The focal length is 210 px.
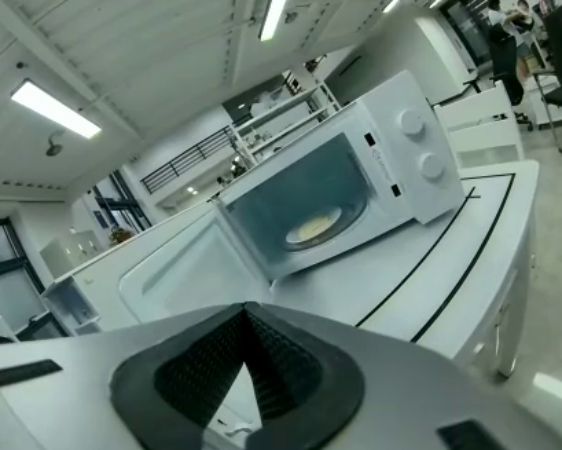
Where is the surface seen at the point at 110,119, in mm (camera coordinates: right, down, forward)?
(-2280, -1423, 2029)

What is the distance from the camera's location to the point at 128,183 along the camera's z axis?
316.4 cm

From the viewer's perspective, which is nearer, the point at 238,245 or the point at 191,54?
the point at 238,245

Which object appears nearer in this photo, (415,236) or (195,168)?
(415,236)

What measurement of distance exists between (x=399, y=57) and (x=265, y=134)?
3025 millimetres

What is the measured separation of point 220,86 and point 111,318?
4036mm

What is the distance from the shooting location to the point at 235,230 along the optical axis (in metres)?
0.430

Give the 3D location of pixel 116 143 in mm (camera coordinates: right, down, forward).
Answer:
(-2698, -1319, 2620)

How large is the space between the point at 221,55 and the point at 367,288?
11.228ft

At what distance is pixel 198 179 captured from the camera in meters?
3.545

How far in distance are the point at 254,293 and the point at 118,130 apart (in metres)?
3.467

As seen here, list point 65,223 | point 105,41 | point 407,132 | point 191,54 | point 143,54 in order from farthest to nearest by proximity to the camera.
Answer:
1. point 65,223
2. point 191,54
3. point 143,54
4. point 105,41
5. point 407,132

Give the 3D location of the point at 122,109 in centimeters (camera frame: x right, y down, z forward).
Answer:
(-214.5, -158.5, 210.0)

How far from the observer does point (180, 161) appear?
3.392 m

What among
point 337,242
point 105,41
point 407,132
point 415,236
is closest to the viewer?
point 407,132

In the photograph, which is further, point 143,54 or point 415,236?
point 143,54

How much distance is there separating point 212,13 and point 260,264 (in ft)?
8.996

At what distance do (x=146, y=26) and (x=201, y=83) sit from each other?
5.107 feet

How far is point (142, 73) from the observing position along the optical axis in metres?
1.766

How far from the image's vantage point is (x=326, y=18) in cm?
238.4

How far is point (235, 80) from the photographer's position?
3.033 meters

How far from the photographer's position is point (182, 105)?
2979mm

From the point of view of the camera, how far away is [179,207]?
3.496 meters
